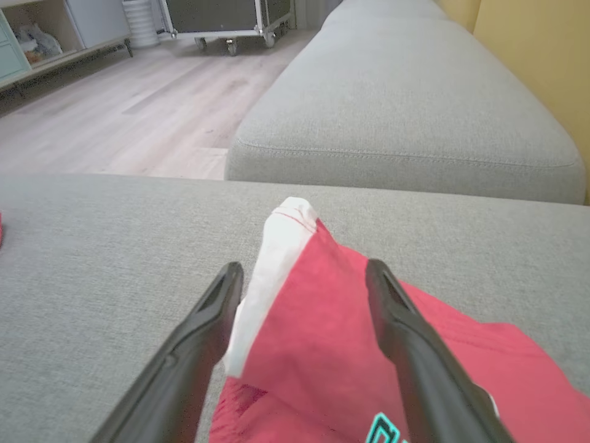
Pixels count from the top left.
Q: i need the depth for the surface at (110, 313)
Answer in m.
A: 0.194 m
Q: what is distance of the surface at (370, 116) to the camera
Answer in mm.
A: 488 mm
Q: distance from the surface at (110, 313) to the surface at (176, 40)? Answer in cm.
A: 345.8 cm
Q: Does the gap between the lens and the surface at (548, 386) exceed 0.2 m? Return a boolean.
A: false
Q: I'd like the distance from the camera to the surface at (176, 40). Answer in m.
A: 2.997 m
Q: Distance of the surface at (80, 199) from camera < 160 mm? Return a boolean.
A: false
